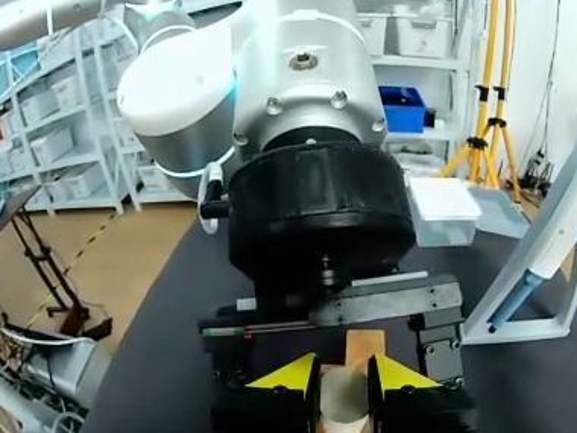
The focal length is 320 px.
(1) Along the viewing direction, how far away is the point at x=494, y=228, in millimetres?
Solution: 452 millimetres
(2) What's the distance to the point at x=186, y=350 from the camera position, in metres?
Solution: 0.388 metres
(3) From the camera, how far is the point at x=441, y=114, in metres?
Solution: 1.878 metres
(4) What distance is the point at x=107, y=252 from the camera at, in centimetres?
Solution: 200.4 centimetres
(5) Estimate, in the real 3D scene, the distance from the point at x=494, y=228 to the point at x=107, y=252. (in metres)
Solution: 2.267 metres
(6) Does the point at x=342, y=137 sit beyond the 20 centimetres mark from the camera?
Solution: Nope
